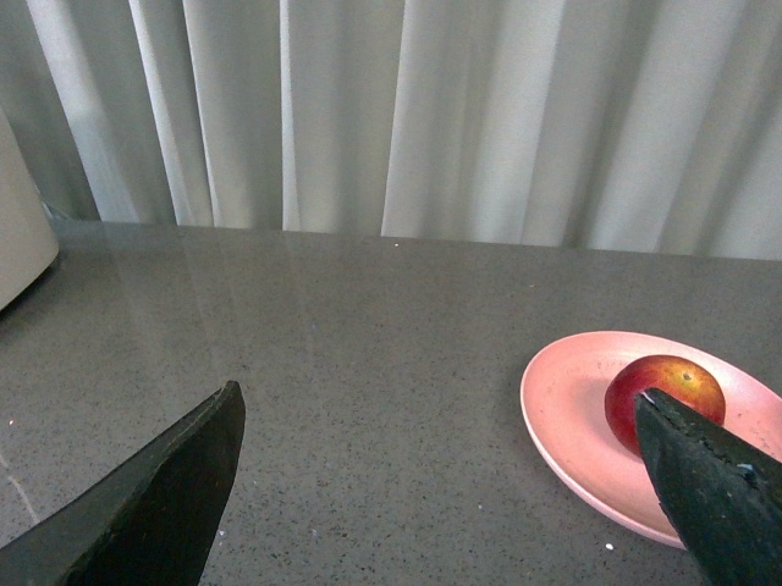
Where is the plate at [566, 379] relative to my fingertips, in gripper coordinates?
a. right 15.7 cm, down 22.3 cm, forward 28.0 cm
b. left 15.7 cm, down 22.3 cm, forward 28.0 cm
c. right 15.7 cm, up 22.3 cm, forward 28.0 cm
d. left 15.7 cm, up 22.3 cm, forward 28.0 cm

a.

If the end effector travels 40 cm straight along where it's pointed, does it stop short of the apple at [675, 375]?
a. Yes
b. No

b.

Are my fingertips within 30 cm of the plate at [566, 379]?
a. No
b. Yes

a.

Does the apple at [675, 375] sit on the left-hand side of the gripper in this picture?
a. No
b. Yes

a.

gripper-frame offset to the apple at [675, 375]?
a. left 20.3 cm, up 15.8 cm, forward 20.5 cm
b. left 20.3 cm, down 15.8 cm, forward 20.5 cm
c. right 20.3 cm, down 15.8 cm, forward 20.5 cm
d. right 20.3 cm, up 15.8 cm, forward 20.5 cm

c.

